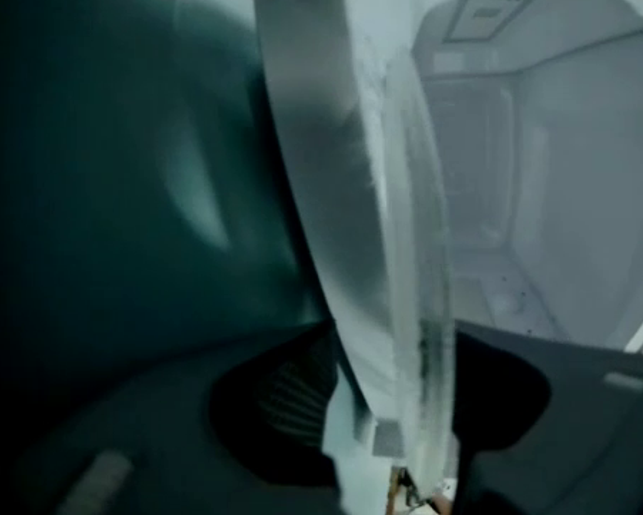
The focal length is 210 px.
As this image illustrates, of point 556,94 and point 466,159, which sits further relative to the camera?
point 466,159

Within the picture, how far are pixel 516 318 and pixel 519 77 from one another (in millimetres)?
306

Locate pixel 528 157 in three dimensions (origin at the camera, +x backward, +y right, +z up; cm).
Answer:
(-17.2, 25.6, 11.7)

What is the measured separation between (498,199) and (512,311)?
167mm

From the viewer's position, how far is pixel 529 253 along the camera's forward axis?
212 millimetres

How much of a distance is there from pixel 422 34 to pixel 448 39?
0.035 m

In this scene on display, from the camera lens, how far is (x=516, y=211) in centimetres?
22.5

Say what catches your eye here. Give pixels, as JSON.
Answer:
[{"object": "clear glass turntable plate", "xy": [422, 267]}]

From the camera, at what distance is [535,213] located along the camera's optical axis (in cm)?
18.5

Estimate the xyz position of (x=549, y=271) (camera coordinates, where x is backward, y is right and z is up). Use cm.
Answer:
(-17.4, 26.8, -3.3)

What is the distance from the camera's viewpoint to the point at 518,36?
74 mm

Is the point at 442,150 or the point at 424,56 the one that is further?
the point at 442,150

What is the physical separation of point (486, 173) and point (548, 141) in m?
0.105

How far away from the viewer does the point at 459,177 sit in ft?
0.836

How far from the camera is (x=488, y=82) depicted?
0.161 m

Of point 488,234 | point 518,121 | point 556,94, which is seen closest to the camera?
point 556,94

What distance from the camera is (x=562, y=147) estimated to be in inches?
4.40

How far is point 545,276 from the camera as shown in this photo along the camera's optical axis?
0.182 meters
